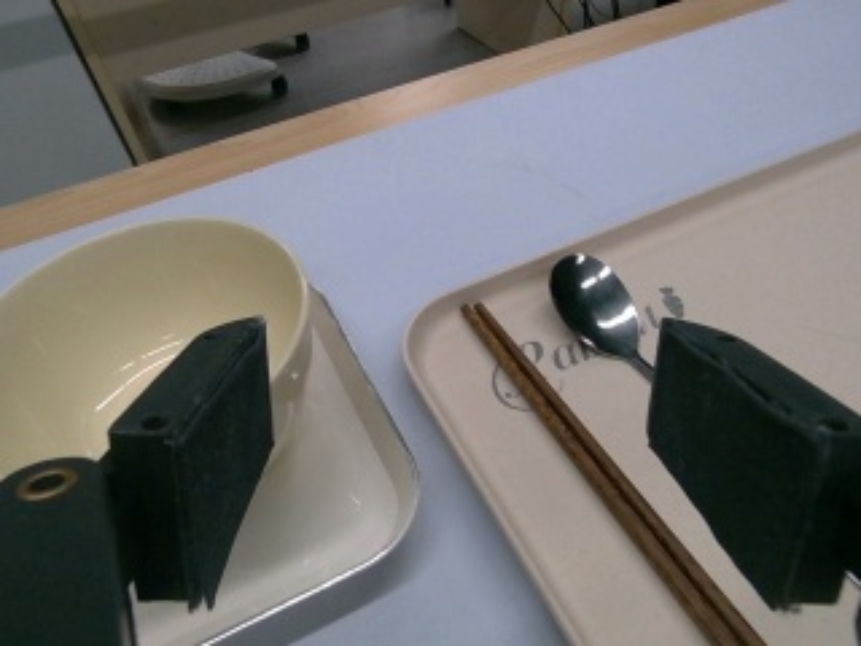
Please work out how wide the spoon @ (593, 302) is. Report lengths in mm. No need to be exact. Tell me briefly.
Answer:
In reality, the spoon @ (593, 302) is 29 mm wide.
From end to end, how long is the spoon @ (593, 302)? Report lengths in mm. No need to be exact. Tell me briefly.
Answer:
Judging from the image, the spoon @ (593, 302) is about 57 mm long.
